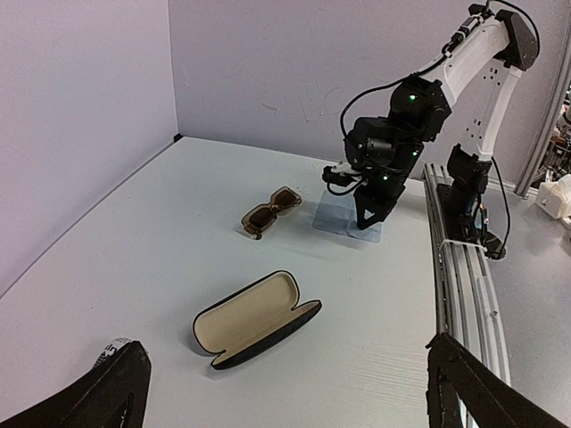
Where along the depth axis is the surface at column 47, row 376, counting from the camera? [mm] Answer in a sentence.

The camera sees the surface at column 47, row 376 at a depth of 294 millimeters.

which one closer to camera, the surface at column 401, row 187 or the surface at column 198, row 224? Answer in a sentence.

Of the surface at column 401, row 187 and the surface at column 198, row 224, the lower depth value goes to the surface at column 401, row 187.

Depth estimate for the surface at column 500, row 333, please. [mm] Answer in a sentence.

The z-distance from the camera to the surface at column 500, row 333 is 358 millimeters.

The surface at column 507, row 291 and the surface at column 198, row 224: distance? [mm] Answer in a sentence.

The segment joining the surface at column 507, row 291 and the surface at column 198, row 224 has a length of 593 millimeters.

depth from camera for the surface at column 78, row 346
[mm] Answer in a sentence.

The range from the camera to the surface at column 78, row 346 is 343 millimeters.

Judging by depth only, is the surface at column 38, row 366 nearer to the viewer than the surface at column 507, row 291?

Yes

